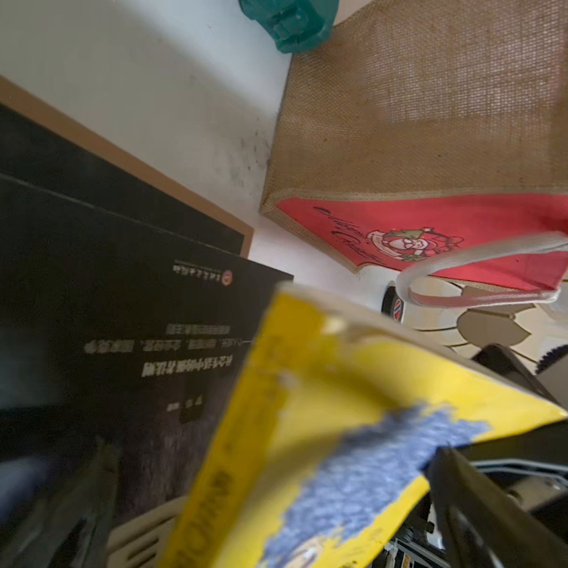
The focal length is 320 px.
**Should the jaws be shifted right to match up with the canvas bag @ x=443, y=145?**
Yes

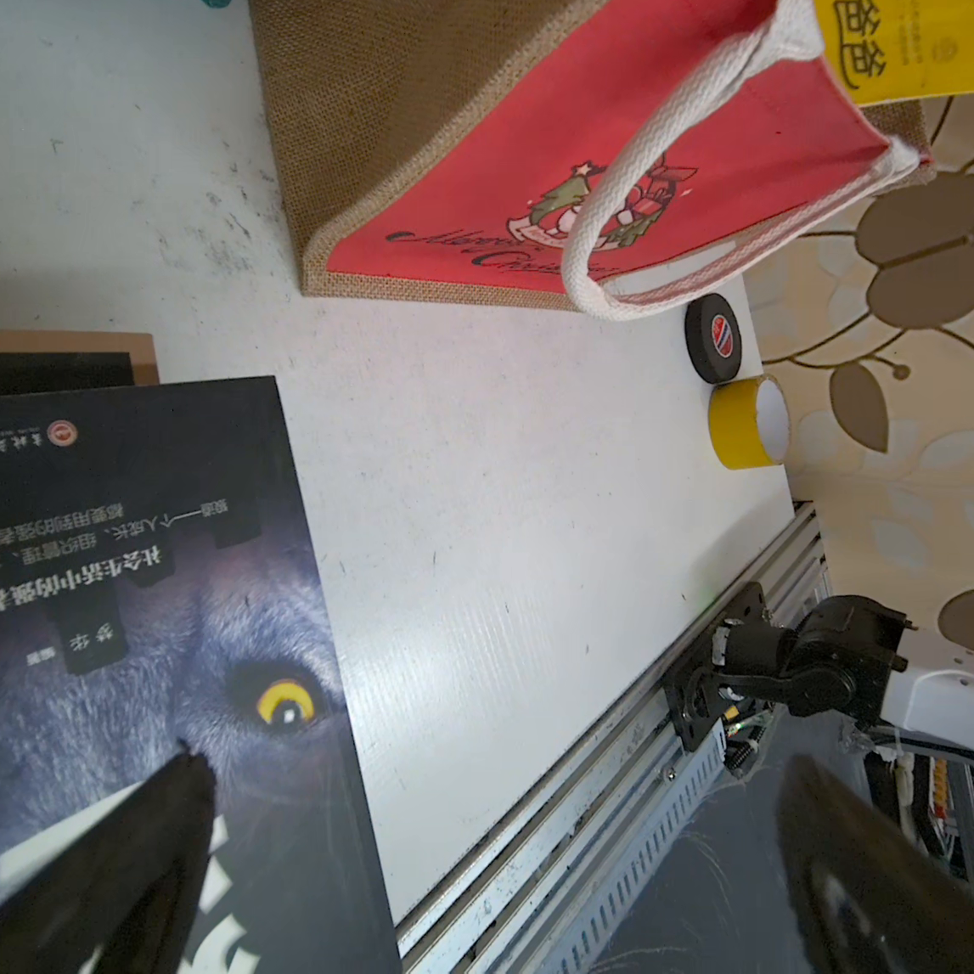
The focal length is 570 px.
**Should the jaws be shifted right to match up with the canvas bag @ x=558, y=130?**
Yes

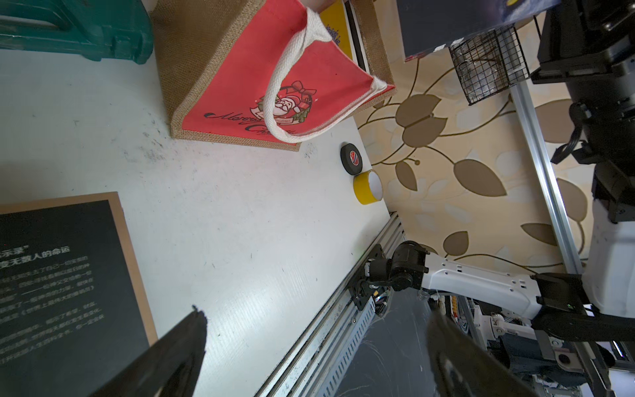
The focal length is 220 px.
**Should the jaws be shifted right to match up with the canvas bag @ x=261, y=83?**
No

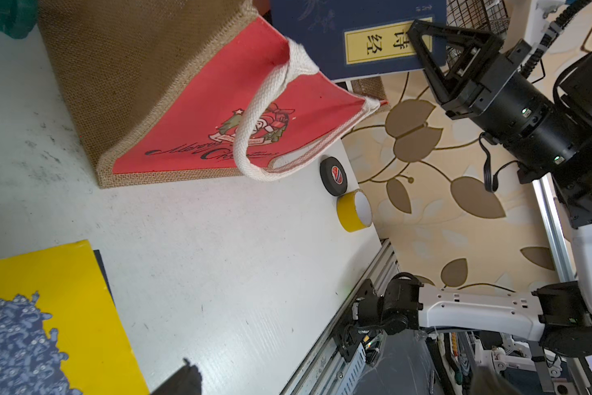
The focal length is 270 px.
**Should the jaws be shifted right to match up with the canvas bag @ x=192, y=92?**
No

